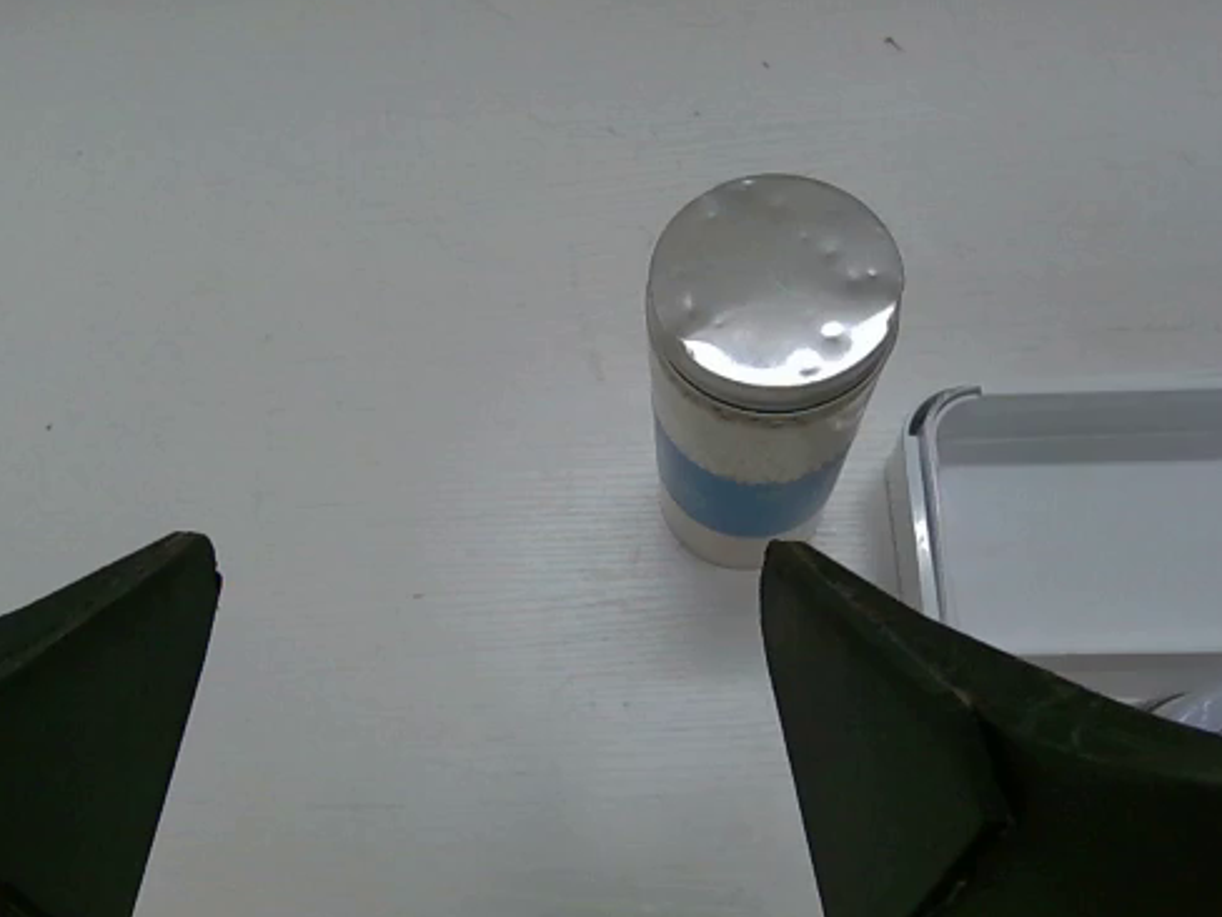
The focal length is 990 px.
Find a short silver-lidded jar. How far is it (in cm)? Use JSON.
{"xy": [777, 276], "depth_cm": 22.1}
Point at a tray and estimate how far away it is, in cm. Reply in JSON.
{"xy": [1133, 534], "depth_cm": 32.5}
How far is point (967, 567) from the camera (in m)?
0.329
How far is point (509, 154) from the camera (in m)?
0.432
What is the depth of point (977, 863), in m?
0.078
